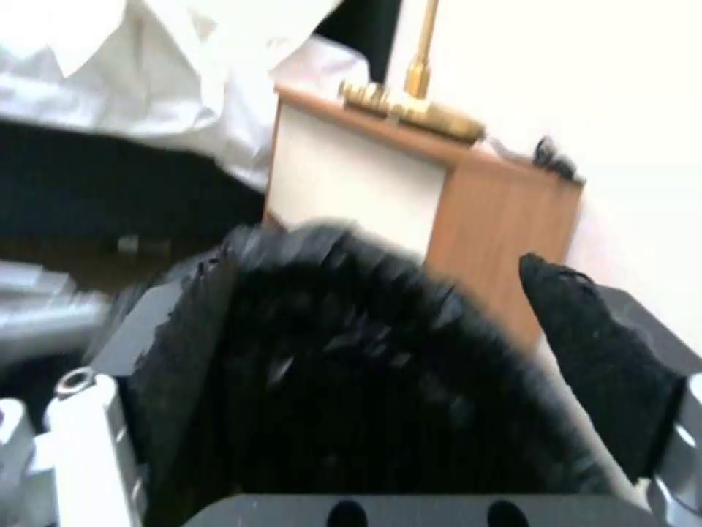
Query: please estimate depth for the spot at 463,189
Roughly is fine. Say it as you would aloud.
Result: three hundred fifty-two millimetres
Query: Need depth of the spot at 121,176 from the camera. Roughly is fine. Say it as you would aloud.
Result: five hundred ninety-two millimetres
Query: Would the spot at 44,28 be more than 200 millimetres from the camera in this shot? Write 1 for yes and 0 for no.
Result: 1
